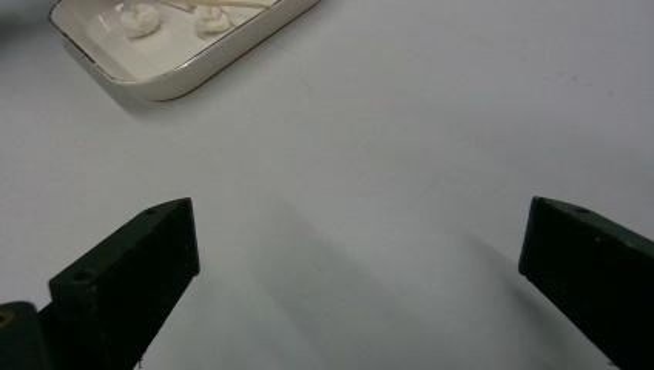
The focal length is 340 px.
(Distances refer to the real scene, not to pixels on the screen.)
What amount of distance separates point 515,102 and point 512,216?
56 millimetres

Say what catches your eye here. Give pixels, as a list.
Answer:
- skewer (224,2)

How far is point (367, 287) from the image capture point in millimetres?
108

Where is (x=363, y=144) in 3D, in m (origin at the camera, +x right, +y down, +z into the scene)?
(0.016, -0.017, 0.141)

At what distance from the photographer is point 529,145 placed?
129 millimetres

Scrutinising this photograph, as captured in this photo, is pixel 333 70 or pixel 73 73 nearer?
pixel 333 70

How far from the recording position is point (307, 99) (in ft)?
0.531

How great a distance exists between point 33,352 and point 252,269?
2.89 inches

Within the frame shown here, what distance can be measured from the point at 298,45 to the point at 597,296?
172 millimetres

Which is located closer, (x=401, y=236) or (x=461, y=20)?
(x=401, y=236)

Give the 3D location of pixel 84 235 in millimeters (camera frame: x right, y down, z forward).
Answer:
(-100, 21, 137)

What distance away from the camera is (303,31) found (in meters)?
0.195

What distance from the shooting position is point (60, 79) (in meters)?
0.207

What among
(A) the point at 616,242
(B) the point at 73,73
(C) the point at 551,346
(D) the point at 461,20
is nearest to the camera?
(A) the point at 616,242

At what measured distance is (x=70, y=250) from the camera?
13.4 cm

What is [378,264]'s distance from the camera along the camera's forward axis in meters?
0.112

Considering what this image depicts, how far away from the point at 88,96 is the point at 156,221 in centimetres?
16.6

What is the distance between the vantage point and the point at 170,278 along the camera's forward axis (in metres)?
0.075
